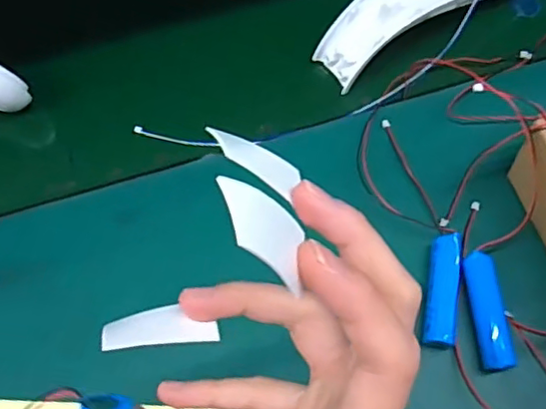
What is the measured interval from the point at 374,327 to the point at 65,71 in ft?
1.330

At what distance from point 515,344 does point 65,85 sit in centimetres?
38.6

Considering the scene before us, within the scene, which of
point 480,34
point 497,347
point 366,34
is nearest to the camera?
point 497,347

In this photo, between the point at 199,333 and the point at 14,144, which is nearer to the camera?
the point at 199,333

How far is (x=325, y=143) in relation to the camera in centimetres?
40.7

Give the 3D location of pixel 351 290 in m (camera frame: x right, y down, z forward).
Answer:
(0.021, 0.023, 0.158)

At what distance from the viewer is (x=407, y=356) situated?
6.60 inches

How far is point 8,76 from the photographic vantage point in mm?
441

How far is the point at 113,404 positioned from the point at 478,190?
0.907 feet

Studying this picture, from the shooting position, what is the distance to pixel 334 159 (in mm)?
402

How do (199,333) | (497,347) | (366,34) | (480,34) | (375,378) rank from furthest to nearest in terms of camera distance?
(480,34), (366,34), (497,347), (199,333), (375,378)

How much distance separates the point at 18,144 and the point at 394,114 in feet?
0.974

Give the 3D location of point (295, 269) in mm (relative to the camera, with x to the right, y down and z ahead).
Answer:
(6, 17, 156)

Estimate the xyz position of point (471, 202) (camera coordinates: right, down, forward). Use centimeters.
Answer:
(13.4, -0.2, 39.9)

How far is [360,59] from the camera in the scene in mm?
440

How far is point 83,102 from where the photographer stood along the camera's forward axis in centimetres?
50.2

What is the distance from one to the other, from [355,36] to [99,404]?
0.321 m

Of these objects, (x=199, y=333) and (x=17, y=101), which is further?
(x=17, y=101)

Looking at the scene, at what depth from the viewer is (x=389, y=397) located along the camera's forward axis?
6.69 inches

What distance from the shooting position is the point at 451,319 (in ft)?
1.148

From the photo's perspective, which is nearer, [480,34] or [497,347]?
[497,347]

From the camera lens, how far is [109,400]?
0.743 ft

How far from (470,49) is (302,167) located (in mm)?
207
